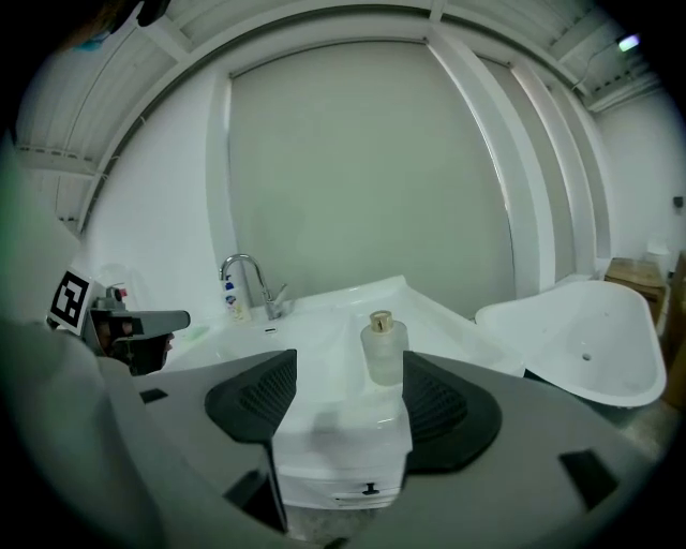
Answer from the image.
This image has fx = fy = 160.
distance camera to pixel (x=262, y=171) = 71.7 cm
farther target (pixel (x=430, y=181), the bottle at (x=383, y=349)) = pixel (x=430, y=181)
real distance pixel (x=385, y=183) to pixel (x=241, y=174) = 77.1 cm
